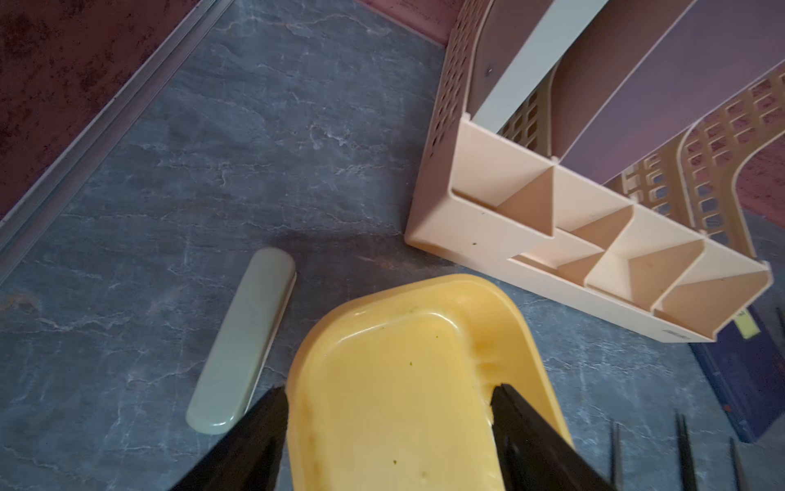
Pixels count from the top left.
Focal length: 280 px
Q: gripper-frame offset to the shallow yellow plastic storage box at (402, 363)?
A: 10 mm to the right; 96 mm down; 98 mm forward
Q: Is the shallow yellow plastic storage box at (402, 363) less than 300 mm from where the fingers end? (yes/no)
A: Yes
